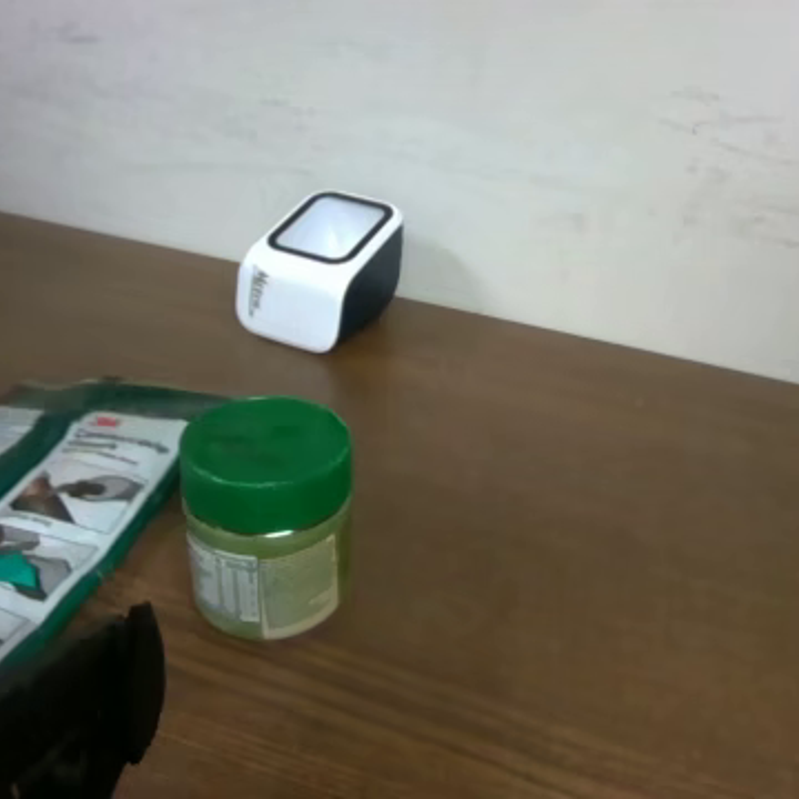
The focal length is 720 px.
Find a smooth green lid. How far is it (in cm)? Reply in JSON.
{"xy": [267, 447], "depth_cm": 28.0}
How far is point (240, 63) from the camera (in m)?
0.590
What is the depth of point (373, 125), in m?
0.586
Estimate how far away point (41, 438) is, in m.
0.370
